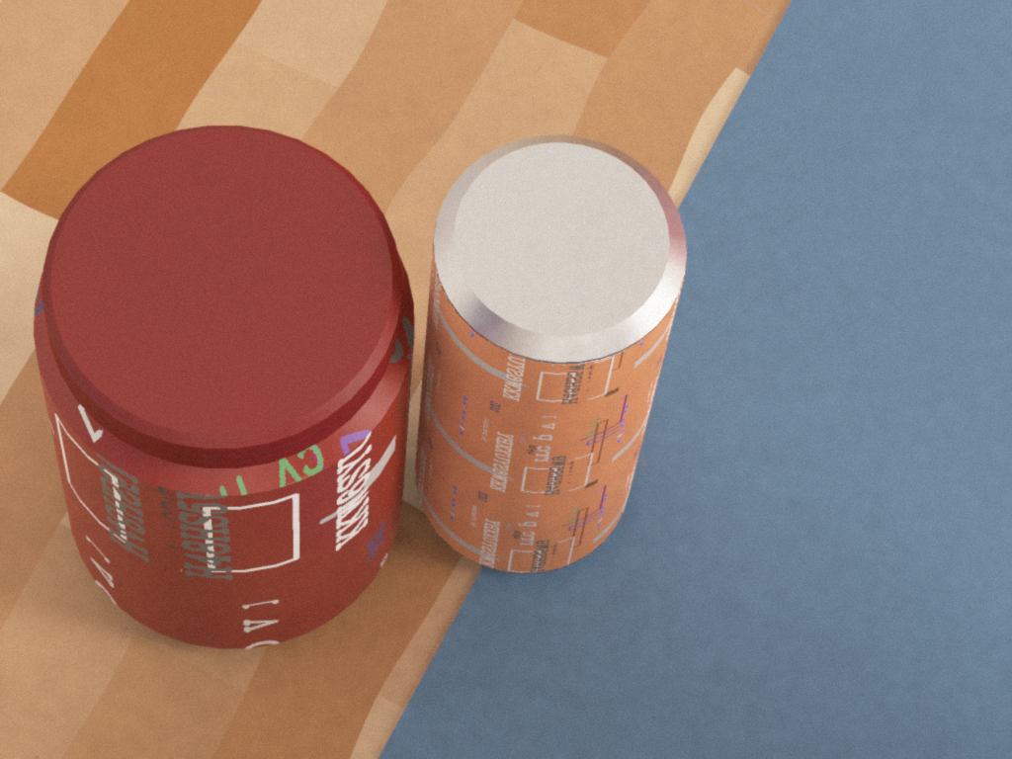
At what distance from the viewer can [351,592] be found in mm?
729

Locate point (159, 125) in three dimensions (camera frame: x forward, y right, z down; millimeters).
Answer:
(793, -90, -66)

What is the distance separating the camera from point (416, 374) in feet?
2.523

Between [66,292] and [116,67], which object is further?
[116,67]

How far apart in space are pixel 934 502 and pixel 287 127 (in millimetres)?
193

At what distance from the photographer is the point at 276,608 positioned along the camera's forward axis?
2.325ft

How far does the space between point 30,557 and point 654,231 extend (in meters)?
0.196

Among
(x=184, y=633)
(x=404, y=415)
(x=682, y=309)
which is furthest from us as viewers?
(x=682, y=309)

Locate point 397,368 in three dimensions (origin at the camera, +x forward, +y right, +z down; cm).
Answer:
(65.2, -2.3, -0.2)

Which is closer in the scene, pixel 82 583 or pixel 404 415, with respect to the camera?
pixel 404 415

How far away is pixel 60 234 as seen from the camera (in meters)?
0.640

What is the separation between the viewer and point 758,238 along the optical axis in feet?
2.588

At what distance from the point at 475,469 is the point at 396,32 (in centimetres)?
16.3

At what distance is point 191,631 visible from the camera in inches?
28.40

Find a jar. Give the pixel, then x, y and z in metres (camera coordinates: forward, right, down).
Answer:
(227, 382), at (0.629, -0.057, 0.001)

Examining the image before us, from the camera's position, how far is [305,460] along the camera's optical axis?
2.105 feet

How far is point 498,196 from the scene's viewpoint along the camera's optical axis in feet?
2.095
